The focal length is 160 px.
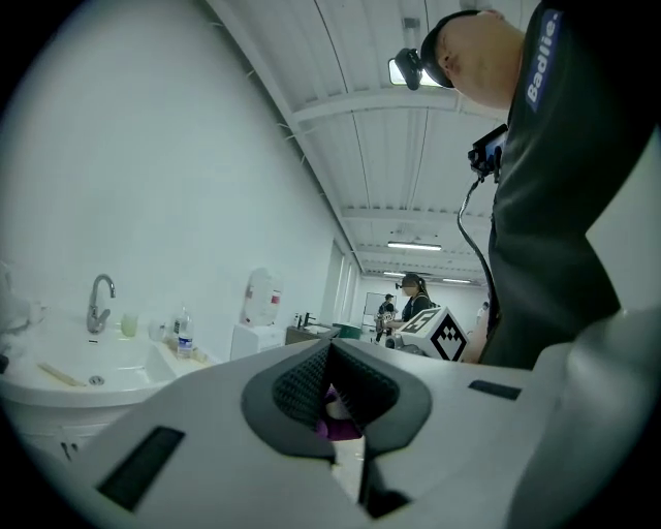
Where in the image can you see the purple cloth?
(336, 424)

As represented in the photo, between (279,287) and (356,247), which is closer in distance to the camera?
(279,287)

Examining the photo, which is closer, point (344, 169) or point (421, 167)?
point (421, 167)

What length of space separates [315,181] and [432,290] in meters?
4.32

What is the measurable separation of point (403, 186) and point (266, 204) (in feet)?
6.54

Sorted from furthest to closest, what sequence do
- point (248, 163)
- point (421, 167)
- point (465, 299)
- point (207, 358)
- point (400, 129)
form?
point (465, 299) → point (421, 167) → point (400, 129) → point (248, 163) → point (207, 358)

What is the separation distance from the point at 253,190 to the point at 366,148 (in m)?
1.44

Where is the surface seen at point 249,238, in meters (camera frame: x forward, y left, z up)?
(1.186, 0.665, 0.223)

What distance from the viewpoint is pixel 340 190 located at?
2526 mm

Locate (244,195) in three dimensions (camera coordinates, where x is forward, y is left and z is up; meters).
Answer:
(1.086, 0.684, 0.553)

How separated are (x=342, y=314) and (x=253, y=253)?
120.16 inches

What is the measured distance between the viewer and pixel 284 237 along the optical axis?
162.4cm

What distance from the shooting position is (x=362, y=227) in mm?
3440

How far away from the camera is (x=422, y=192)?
2.12 metres

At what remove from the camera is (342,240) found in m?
3.62

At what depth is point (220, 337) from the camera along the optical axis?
936 millimetres

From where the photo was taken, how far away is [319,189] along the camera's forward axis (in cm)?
232.7

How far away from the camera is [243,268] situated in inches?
44.98
